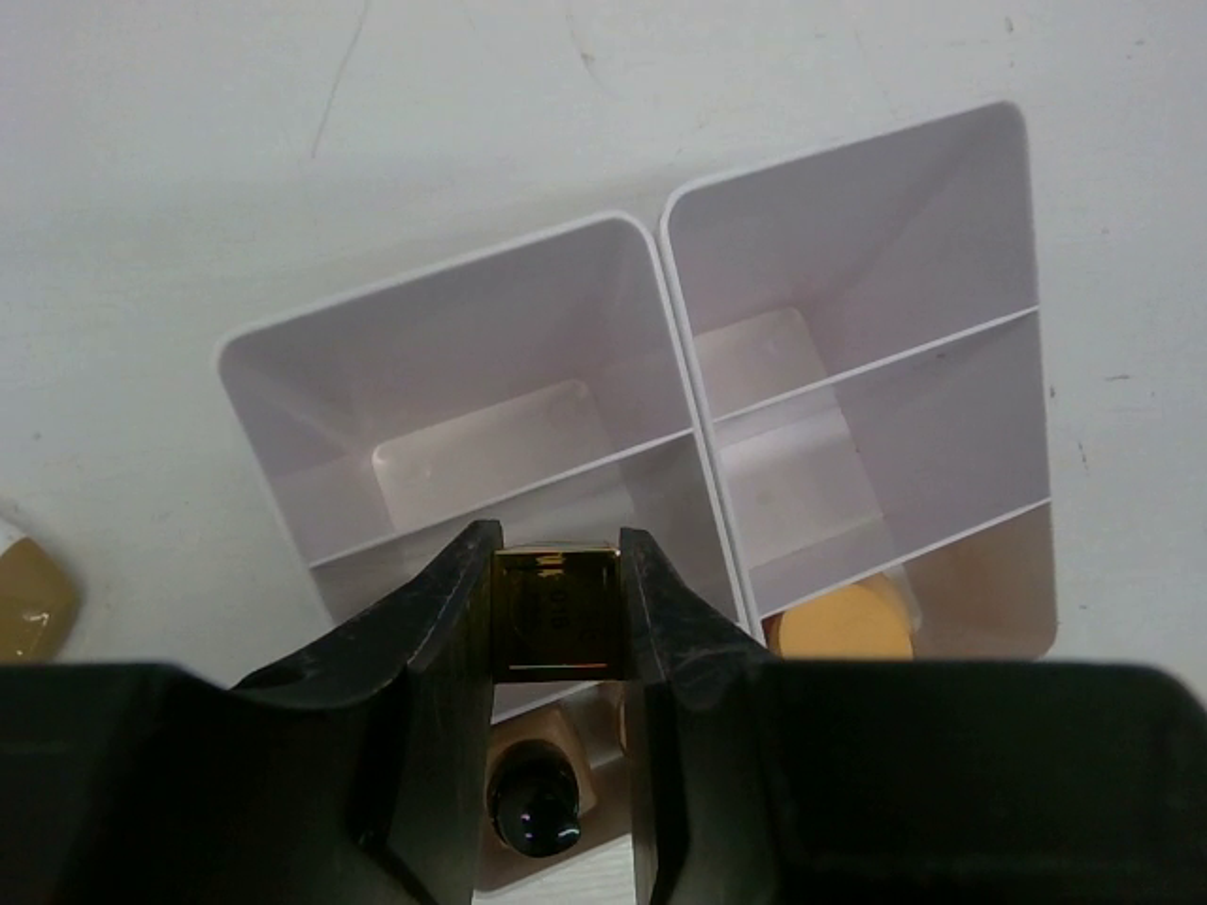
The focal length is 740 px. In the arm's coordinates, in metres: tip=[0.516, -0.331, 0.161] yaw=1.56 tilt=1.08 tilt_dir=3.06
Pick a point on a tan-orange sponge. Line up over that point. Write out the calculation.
Tan-orange sponge: pixel (843, 619)
Spot straight below the gripper: (562, 542)
Offset right in the image ≈ 0.083 m
Offset up in the image ≈ -0.016 m
Image right, in the arm's axes = (cos(yaw), sin(yaw)) = (cos(1.56), sin(1.56)) = (0.011, 1.000)
Image up, in the arm's axes = (-sin(yaw), cos(yaw)) = (-1.000, 0.011)
Move = offset right * image right + offset up * image up = 0.083 * (0.011, 1.000) + (-0.016) * (-1.000, 0.011) = (0.017, 0.083) m
Goal = tip + move = (0.516, -0.331) + (0.017, 0.083) = (0.533, -0.248) m
Distance to move = sqrt(0.017^2 + 0.083^2) = 0.085 m
Lined up already (within 0.02 m)? 0.085 >= 0.02, so no
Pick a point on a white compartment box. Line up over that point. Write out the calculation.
White compartment box: pixel (600, 312)
Spot straight below the gripper: (562, 542)
Offset right in the image ≈ 0.013 m
Offset up in the image ≈ 0.065 m
Image right, in the arm's axes = (cos(yaw), sin(yaw)) = (cos(1.56), sin(1.56)) = (0.011, 1.000)
Image up, in the arm's axes = (-sin(yaw), cos(yaw)) = (-1.000, 0.011)
Move = offset right * image right + offset up * image up = 0.013 * (0.011, 1.000) + 0.065 * (-1.000, 0.011) = (-0.065, 0.014) m
Goal = tip + move = (0.516, -0.331) + (-0.065, 0.014) = (0.451, -0.317) m
Distance to move = sqrt((-0.065)^2 + 0.014^2) = 0.066 m
Lined up already (within 0.02 m)? 0.066 >= 0.02, so no
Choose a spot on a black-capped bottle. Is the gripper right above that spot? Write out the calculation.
Black-capped bottle: pixel (532, 802)
Spot straight below the gripper: (562, 542)
Offset right in the image ≈ -0.003 m
Offset up in the image ≈ -0.058 m
Image right, in the arm's axes = (cos(yaw), sin(yaw)) = (cos(1.56), sin(1.56)) = (0.011, 1.000)
Image up, in the arm's axes = (-sin(yaw), cos(yaw)) = (-1.000, 0.011)
Move = offset right * image right + offset up * image up = -0.003 * (0.011, 1.000) + (-0.058) * (-1.000, 0.011) = (0.058, -0.004) m
Goal = tip + move = (0.516, -0.331) + (0.058, -0.004) = (0.574, -0.335) m
Distance to move = sqrt(0.058^2 + (-0.004)^2) = 0.058 m
Lined up (within 0.02 m)? 0.058 >= 0.02, so no
